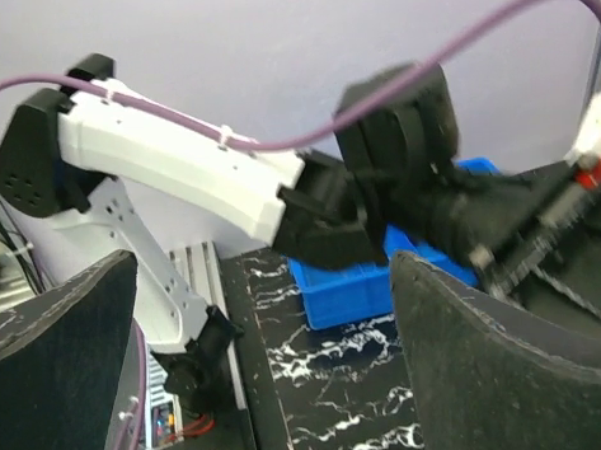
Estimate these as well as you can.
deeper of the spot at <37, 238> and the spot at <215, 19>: The spot at <37, 238>
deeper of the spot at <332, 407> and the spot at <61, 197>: The spot at <332, 407>
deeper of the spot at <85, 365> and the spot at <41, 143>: The spot at <41, 143>
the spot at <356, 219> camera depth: 33.7 cm
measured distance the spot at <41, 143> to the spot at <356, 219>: 23.9 cm
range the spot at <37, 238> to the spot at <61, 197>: 46.0 cm
